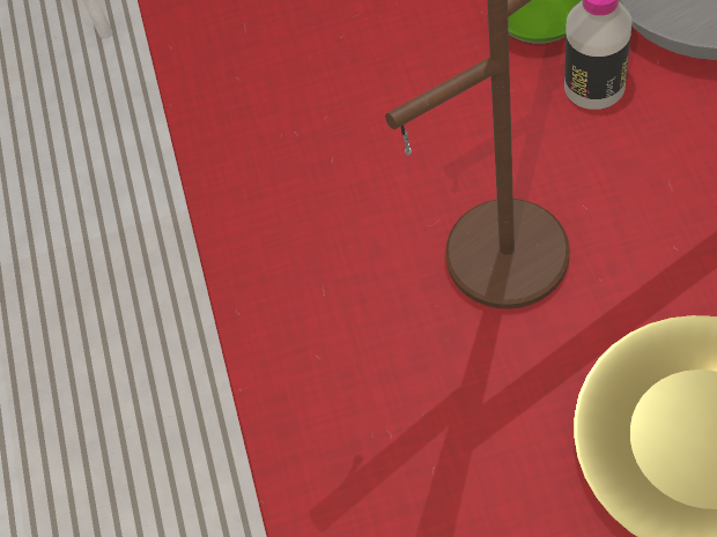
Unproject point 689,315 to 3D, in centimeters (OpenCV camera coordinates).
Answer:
(26.6, 3.8, 97.8)

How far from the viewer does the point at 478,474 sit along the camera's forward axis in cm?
95.0

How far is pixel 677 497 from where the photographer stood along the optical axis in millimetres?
917

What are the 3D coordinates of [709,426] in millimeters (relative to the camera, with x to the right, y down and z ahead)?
(271, 122, 941)

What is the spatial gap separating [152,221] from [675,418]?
1.412 m

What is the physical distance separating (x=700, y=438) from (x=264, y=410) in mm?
346

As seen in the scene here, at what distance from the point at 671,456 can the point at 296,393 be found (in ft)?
0.991

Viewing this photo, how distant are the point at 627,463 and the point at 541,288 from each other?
0.162 meters

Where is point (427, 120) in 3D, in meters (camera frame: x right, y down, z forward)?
(0.064, -0.137, 1.124)

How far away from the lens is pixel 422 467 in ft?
3.144

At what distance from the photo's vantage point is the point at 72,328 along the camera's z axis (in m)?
2.109

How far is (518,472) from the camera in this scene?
0.946 meters

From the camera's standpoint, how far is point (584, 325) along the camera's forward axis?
1001 mm

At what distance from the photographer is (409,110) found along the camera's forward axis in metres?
0.783

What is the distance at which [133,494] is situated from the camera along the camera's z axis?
1943mm

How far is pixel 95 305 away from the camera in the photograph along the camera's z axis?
2.127m
